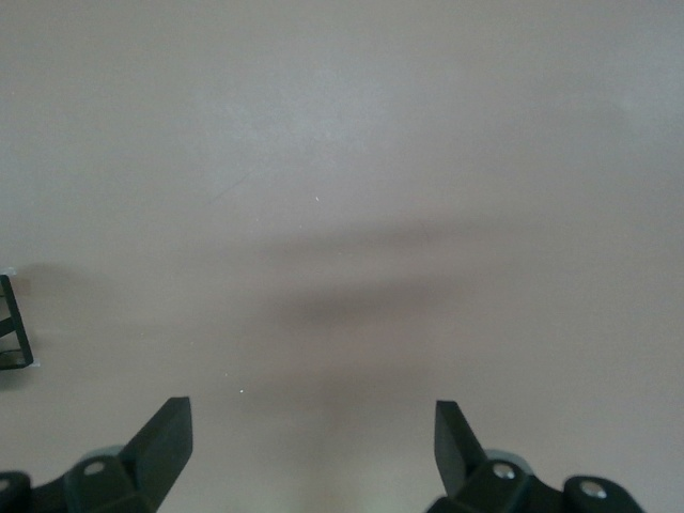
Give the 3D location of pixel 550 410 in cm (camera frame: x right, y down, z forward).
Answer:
(31.5, 23.3, 62.6)

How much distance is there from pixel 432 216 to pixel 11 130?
547 mm

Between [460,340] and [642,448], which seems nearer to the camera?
[460,340]

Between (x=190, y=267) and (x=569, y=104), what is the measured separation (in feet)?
1.78

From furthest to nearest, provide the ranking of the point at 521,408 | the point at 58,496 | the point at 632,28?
the point at 521,408 → the point at 632,28 → the point at 58,496

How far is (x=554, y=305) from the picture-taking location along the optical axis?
58.9cm

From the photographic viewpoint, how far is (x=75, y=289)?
560 mm

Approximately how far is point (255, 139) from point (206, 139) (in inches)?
2.46

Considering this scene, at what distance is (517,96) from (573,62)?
0.264 feet

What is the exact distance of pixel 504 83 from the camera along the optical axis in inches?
20.58

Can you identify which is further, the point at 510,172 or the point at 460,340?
the point at 460,340

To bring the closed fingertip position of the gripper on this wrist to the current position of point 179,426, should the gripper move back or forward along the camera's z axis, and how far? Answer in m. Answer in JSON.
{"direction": "back", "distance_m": 0.025}

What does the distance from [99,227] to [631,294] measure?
29.27 inches

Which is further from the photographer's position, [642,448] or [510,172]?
[642,448]

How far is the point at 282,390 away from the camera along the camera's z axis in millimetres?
602

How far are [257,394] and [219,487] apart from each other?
0.17 meters

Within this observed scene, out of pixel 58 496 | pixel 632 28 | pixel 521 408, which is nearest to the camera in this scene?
pixel 58 496

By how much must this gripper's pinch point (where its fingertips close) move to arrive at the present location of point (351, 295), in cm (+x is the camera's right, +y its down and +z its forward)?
(2.0, -0.8, 41.1)

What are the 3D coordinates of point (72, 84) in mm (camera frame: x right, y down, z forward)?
(-336, -214, 505)

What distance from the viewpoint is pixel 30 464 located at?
0.61 m

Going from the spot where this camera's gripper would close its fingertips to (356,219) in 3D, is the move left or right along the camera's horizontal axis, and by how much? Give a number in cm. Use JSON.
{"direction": "right", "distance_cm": 2.6}

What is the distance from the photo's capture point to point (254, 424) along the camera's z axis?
61.3cm

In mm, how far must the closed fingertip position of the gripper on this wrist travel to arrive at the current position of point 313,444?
511

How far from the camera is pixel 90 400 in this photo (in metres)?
0.59

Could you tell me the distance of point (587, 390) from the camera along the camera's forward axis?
0.62 metres

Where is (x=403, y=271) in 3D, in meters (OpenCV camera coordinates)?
(0.081, 0.019, 0.571)

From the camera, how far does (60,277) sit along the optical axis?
555 millimetres
